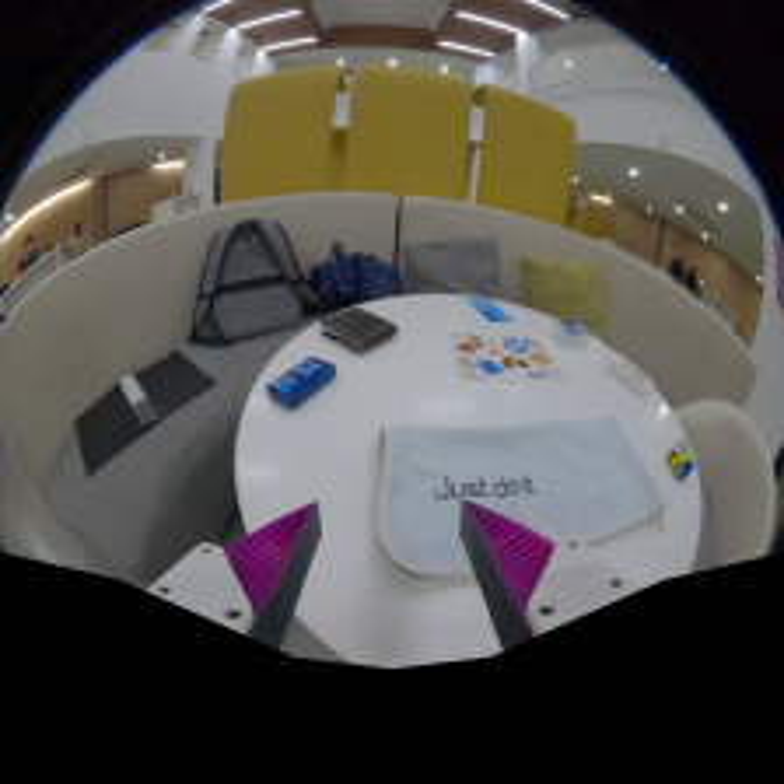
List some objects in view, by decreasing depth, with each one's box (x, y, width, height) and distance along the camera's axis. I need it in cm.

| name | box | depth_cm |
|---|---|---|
| gray cushion | [402, 238, 98, 60] | 115.2 |
| yellow-green cushion | [522, 259, 84, 81] | 109.7 |
| gray backpack | [189, 220, 133, 126] | 96.7 |
| blue packet | [466, 298, 48, 24] | 71.6 |
| colorful sticker sheet | [452, 332, 112, 50] | 53.4 |
| white box | [606, 357, 48, 42] | 49.4 |
| blue packet | [266, 357, 70, 53] | 40.1 |
| light blue towel | [378, 420, 287, 158] | 31.3 |

